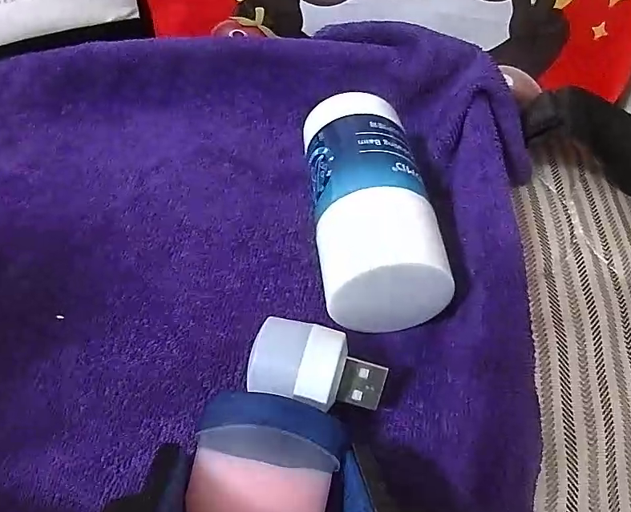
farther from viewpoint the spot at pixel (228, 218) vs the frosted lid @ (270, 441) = the spot at pixel (228, 218)
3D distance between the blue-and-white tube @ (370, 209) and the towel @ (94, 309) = 9 cm
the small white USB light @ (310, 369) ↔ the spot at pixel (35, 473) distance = 9 cm
